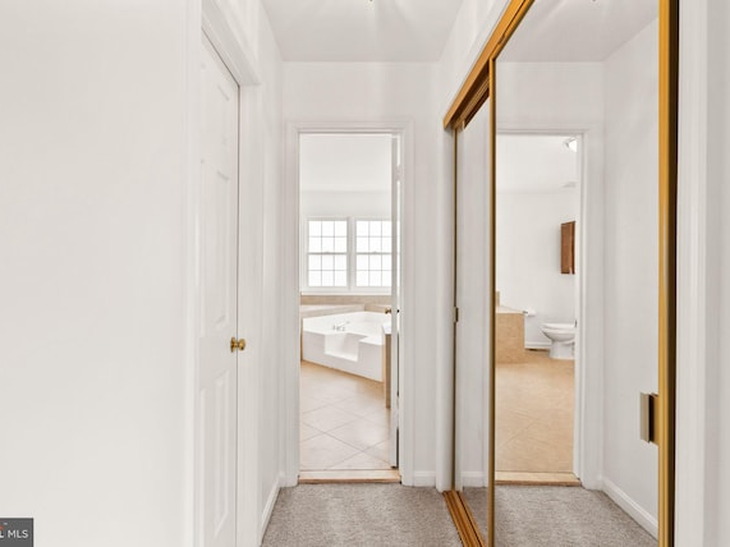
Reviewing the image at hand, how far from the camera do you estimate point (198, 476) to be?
1.47 m

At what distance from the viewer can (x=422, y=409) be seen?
2.76 m

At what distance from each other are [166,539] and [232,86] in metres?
1.71

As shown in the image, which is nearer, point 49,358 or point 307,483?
point 49,358

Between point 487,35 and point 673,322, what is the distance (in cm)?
139

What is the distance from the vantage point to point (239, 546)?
201 centimetres

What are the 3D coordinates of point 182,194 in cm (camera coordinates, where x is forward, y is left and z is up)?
(109, 45, 19)

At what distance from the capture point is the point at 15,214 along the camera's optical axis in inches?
21.6

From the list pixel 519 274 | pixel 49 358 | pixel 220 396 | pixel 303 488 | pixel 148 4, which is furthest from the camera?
pixel 303 488

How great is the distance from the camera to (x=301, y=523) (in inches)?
89.7

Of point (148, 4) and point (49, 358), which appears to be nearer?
point (49, 358)

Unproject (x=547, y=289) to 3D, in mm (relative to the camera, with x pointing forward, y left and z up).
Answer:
(1316, -535, -47)

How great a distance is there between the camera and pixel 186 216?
3.59ft

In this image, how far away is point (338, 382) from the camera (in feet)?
16.7

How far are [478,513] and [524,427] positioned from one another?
0.82m

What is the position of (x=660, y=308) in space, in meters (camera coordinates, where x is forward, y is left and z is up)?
(0.79, -0.52, -0.06)

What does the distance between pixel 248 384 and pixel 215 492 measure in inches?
18.1

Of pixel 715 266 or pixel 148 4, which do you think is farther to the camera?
pixel 148 4

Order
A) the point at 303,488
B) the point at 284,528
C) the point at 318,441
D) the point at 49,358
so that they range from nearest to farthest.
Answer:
the point at 49,358 < the point at 284,528 < the point at 303,488 < the point at 318,441

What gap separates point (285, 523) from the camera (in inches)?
89.7

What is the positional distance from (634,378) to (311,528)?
190cm

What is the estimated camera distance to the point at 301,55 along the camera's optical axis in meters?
2.63

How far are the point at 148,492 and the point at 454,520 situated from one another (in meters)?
1.87
